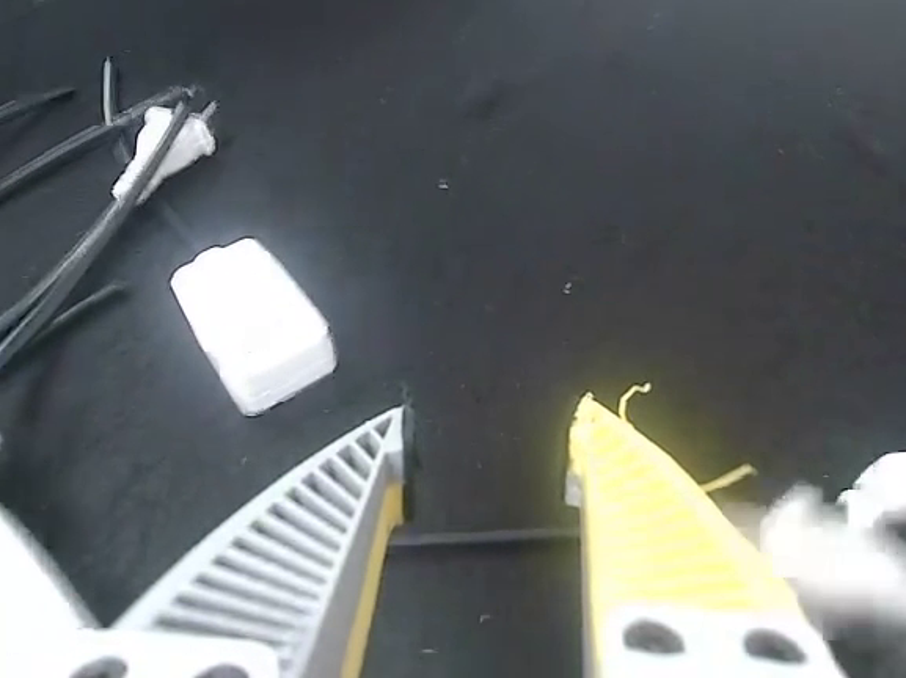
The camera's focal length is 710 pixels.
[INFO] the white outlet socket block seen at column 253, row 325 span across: 3.2 cm
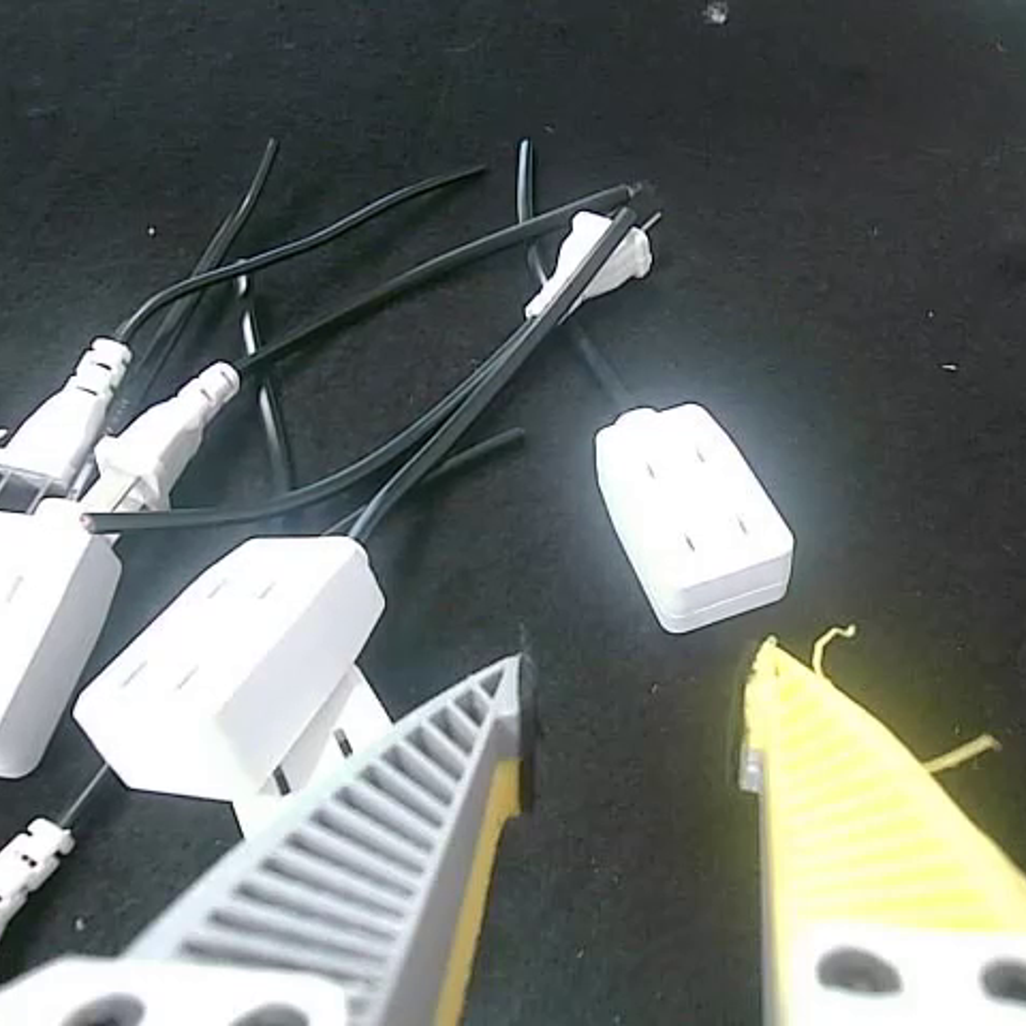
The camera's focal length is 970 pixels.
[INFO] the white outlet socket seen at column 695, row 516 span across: 3.3 cm
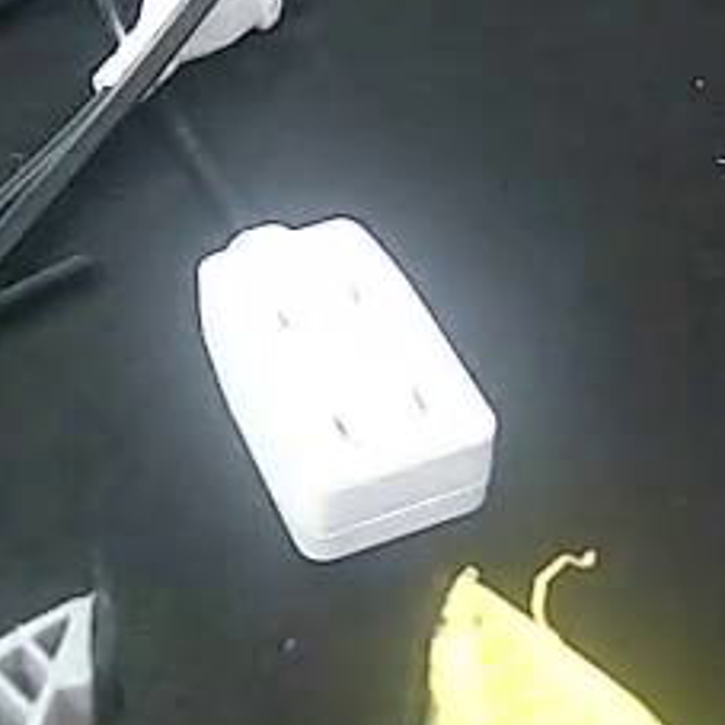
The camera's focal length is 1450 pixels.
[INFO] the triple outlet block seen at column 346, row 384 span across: 3.3 cm
